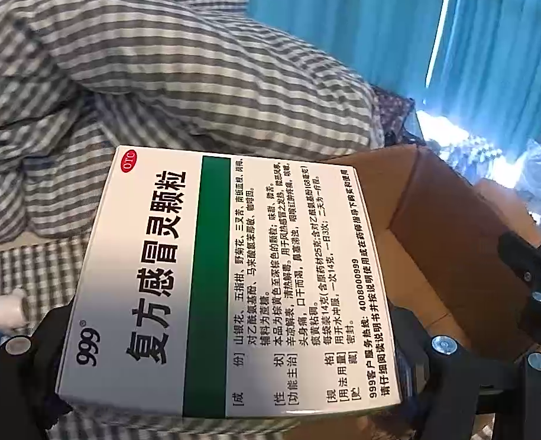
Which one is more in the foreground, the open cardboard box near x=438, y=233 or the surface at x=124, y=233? Between the surface at x=124, y=233 and the open cardboard box near x=438, y=233, the nearer to the camera turns out to be the surface at x=124, y=233.
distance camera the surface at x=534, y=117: The distance from the camera to the surface at x=534, y=117 comes out to 63.9 inches.
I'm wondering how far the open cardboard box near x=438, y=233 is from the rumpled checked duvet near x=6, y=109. The segment joining the rumpled checked duvet near x=6, y=109 and the open cardboard box near x=438, y=233 has a length of 22.0 inches.
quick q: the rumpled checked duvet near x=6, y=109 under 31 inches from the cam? yes
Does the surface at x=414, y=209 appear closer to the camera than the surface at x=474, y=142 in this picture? yes
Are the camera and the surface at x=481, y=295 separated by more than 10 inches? yes
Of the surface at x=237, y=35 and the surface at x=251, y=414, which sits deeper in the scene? Comparing the surface at x=251, y=414 and the surface at x=237, y=35, the more distant object is the surface at x=237, y=35.
